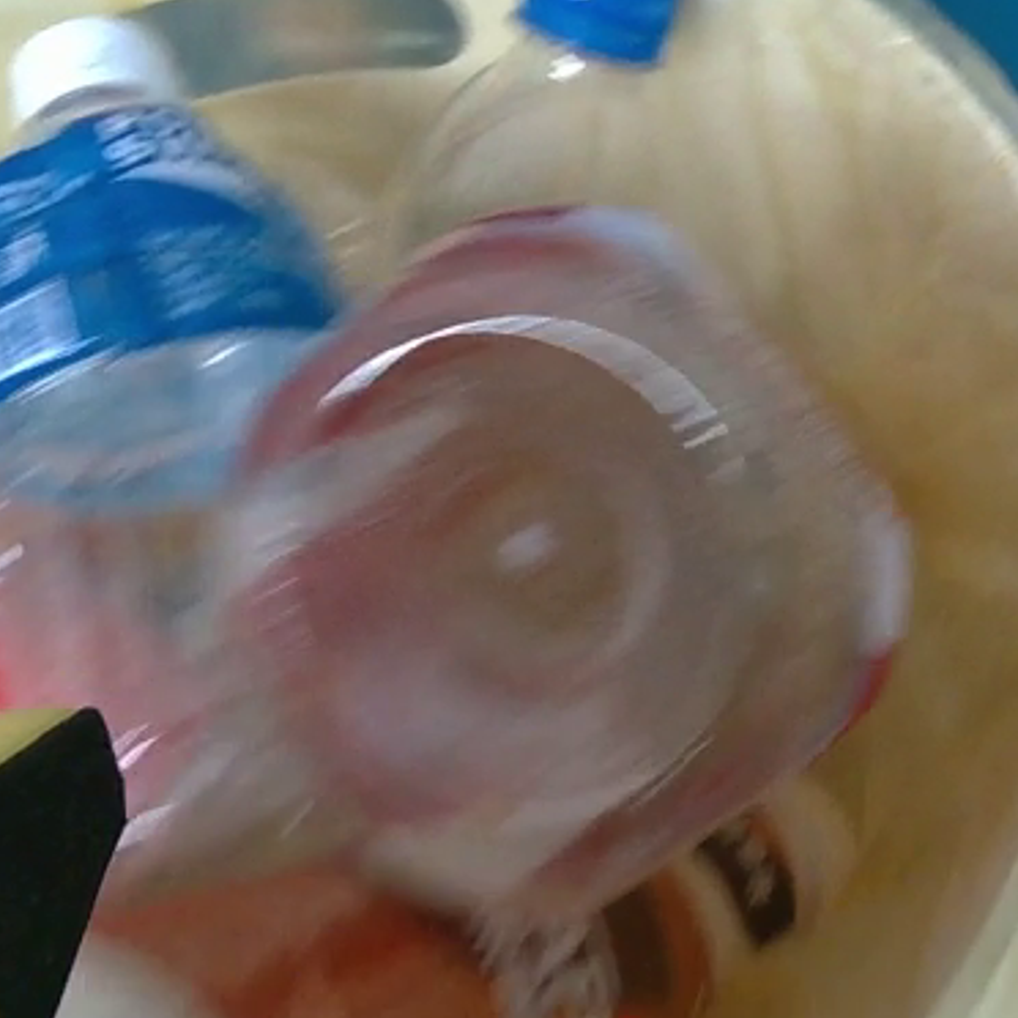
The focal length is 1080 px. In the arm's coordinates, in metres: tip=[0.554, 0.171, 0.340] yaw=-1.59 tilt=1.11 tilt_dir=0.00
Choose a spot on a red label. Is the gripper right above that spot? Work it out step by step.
Red label: at (548, 570)
Spot straight below the gripper: (647, 849)
Error right in the image: about -0.014 m
Error up in the image: about 0.039 m
Image right, in the arm's axes = (cos(yaw), sin(yaw)) = (cos(-1.59), sin(-1.59)) = (-0.019, -1.000)
Image up, in the arm's axes = (-sin(yaw), cos(yaw)) = (1.000, -0.019)
Move = error right * image right + error up * image up = -0.014 * (-0.019, -1.000) + 0.039 * (1.000, -0.019) = (0.039, 0.013) m
Goal = tip + move = (0.554, 0.171) + (0.039, 0.013) = (0.593, 0.184) m
Distance to move = sqrt(0.039^2 + 0.013^2) = 0.041 m
Lined up (within 0.02 m)? 0.041 >= 0.02, so no
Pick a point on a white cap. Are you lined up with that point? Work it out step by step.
White cap: at (94, 67)
Spot straight below the gripper: (647, 849)
Error right in the image: about -0.106 m
Error up in the image: about 0.140 m
Image right, in the arm's axes = (cos(yaw), sin(yaw)) = (cos(-1.59), sin(-1.59)) = (-0.019, -1.000)
Image up, in the arm's axes = (-sin(yaw), cos(yaw)) = (1.000, -0.019)
Move = error right * image right + error up * image up = -0.106 * (-0.019, -1.000) + 0.140 * (1.000, -0.019) = (0.142, 0.103) m
Goal = tip + move = (0.554, 0.171) + (0.142, 0.103) = (0.696, 0.274) m
Distance to move = sqrt(0.142^2 + 0.103^2) = 0.175 m
Lined up (within 0.02 m)? 0.175 >= 0.02, so no
